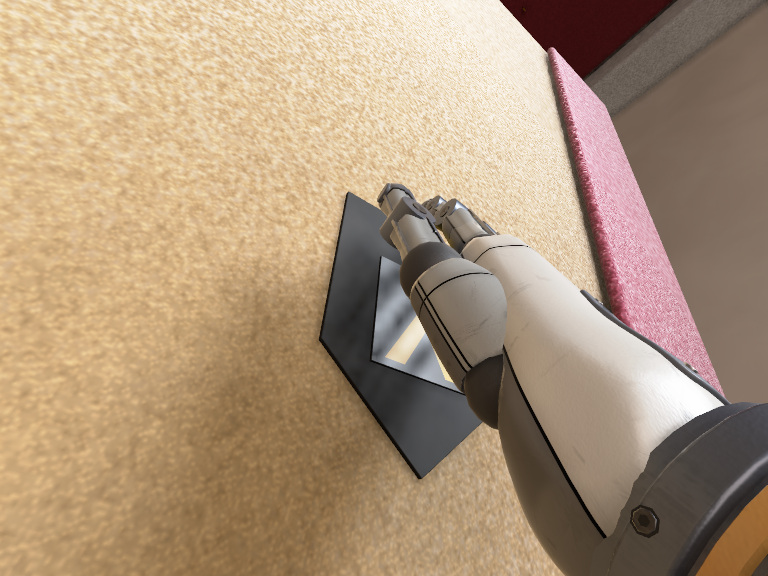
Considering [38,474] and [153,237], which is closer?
[38,474]

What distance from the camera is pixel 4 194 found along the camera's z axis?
0.138 meters

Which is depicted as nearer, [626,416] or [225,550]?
[626,416]

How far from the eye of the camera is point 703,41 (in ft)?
5.433

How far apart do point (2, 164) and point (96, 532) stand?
134mm

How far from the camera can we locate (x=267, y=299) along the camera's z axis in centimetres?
18.2

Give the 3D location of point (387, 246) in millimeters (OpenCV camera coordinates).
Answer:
(2, -27, 246)

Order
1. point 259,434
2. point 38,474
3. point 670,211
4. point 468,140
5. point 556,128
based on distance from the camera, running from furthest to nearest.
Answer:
point 670,211
point 556,128
point 468,140
point 259,434
point 38,474

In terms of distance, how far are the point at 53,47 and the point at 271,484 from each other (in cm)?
21.6

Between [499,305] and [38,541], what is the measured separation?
143mm

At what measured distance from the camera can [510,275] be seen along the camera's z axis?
11.0 centimetres

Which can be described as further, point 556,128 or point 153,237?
point 556,128

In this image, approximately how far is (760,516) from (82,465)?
0.521 feet

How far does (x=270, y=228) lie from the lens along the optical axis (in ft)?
0.661

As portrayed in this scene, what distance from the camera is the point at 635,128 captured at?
5.815 feet

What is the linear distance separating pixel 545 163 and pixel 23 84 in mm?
533

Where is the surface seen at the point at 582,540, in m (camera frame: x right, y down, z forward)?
(0.034, 0.043, 0.065)

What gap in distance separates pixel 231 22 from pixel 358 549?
0.318 m

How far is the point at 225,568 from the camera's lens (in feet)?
0.419

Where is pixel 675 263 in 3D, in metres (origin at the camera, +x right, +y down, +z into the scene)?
(0.982, -0.083, 1.291)

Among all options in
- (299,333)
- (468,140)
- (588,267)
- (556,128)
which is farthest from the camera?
(556,128)

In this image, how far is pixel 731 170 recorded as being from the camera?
1293 millimetres

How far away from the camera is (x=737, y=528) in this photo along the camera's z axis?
0.048m
